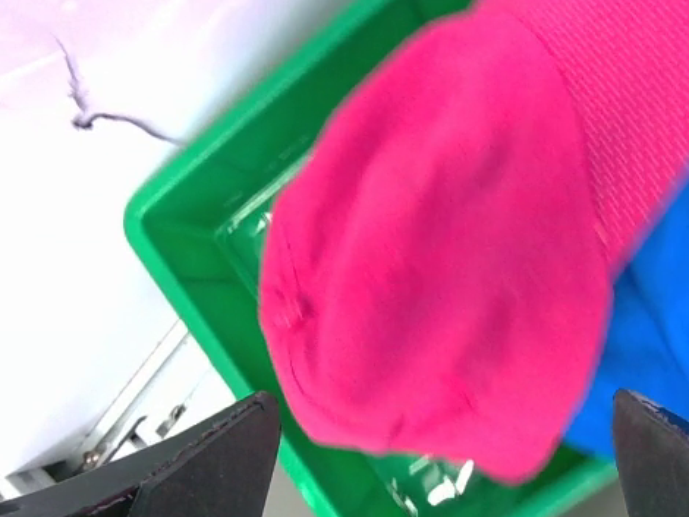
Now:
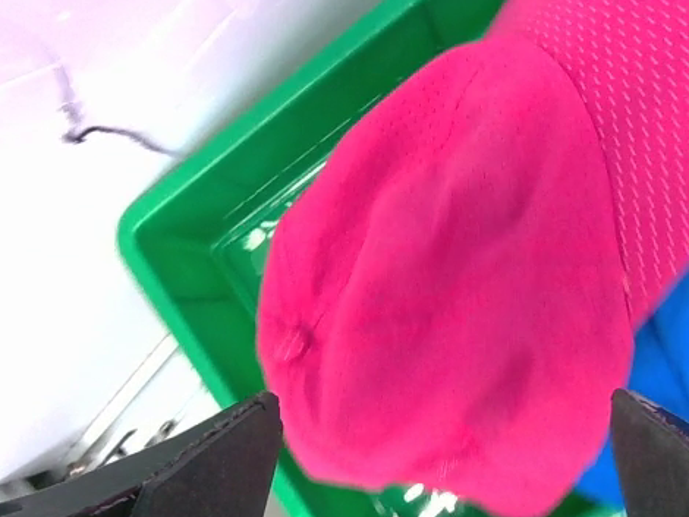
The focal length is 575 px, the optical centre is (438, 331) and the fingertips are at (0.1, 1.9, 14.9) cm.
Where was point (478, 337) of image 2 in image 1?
[464, 294]
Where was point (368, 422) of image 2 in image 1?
[366, 381]
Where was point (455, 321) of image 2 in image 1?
[442, 281]
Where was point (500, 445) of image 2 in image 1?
[490, 396]
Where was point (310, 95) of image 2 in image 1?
[302, 81]
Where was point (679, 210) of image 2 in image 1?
[648, 161]
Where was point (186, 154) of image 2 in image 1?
[188, 142]
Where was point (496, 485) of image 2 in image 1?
[489, 439]
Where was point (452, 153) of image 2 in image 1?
[436, 121]
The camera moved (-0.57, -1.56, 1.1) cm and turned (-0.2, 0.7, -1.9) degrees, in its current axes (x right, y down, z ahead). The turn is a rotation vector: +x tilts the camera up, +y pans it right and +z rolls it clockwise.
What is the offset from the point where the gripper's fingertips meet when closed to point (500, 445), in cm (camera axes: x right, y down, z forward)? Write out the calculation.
In image 1: (490, 396)
Lens distortion: small
Without the rotation = (490, 396) rotated by (0.2, -0.7, 1.9) degrees = (481, 395)
Disparity in y = 395 - 445 = -50 px
Pixels from centre = 395 - 331 = 64 px
Depth = (focal length · move down - pixels from centre · move ahead) / disparity = (575 · (-1.56) - 64 · 1.1) / (-50) = (-897 - 70.4) / (-50) = -967.4 / (-50) = 19.3 cm
Right of the camera = (x - centre x) · depth / focal length = (500 - 438) · 19.3 / 575 = 2.1 cm
Down from the camera = (y - centre y) · depth / focal length = (445 - 331) · 19.3 / 575 = 3.8 cm
From the fingertips = (right, down, depth) - fingertips = (2.1, 3.8, 19.3) - (0.1, 1.9, 14.9) = (2.0, 1.9, 4.4) cm
Between the fingers? no
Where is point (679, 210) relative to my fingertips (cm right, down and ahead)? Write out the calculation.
In image 1: (648, 161)
Lens distortion: small
Without the rotation = (648, 161) rotated by (0.2, -0.7, 1.9) degrees = (646, 166)
Disparity in y = 166 - 210 = -44 px
Pixels from centre = 166 - 331 = -165 px
Depth = (focal length · move down - pixels from centre · move ahead) / disparity = (575 · (-1.56) - (-165) · 1.1) / (-44) = (-897 - (-181.5)) / (-44) = -715.5 / (-44) = 16.3 cm
Right of the camera = (x - centre x) · depth / focal length = (679 - 438) · 16.3 / 575 = 6.8 cm
Down from the camera = (y - centre y) · depth / focal length = (210 - 331) · 16.3 / 575 = -3.4 cm
From the fingertips = (right, down, depth) - fingertips = (6.8, -3.4, 16.3) - (0.1, 1.9, 14.9) = (6.7, -5.3, 1.4) cm
Between the fingers? no
